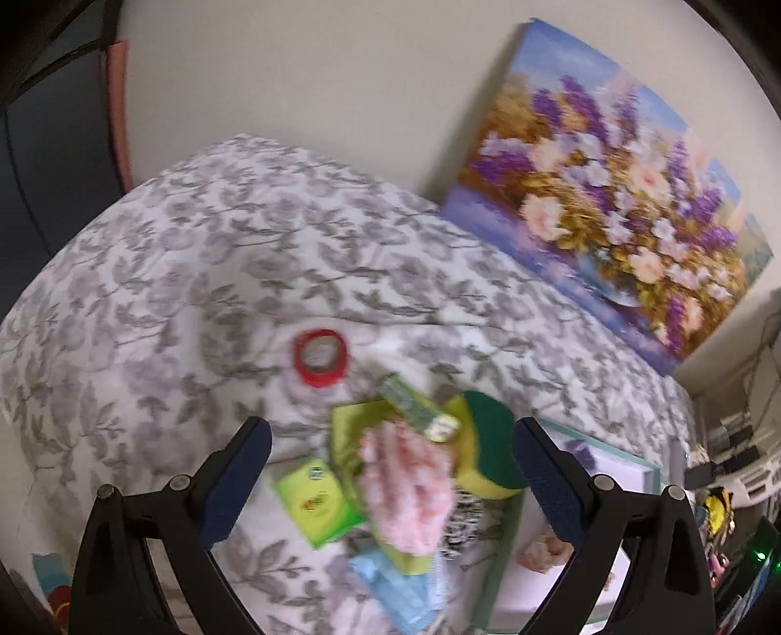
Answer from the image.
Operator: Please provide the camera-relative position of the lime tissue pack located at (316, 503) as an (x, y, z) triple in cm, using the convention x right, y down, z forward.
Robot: (-5.6, 13.0, 20.0)
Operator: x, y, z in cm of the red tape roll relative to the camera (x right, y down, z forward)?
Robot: (-6.6, 3.7, 28.4)
